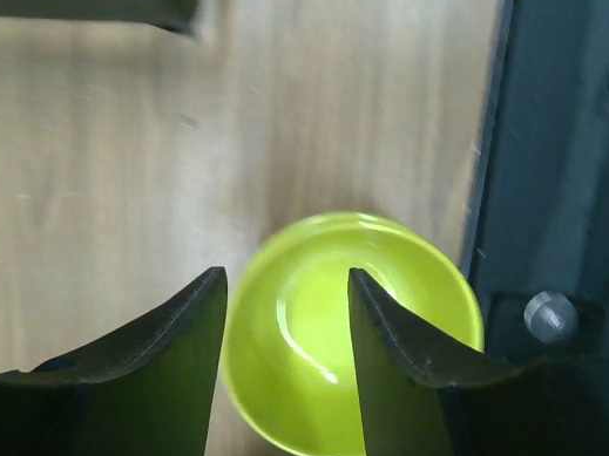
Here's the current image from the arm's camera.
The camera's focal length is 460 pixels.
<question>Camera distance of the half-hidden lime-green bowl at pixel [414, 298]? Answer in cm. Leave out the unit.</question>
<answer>24.1</answer>
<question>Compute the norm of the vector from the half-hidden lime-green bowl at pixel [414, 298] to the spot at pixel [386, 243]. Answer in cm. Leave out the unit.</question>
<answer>3.8</answer>
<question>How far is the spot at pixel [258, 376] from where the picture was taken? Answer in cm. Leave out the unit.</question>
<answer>22.6</answer>
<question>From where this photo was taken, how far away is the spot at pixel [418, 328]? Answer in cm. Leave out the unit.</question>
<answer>9.4</answer>
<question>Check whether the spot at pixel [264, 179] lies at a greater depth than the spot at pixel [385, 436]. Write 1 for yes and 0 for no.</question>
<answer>1</answer>
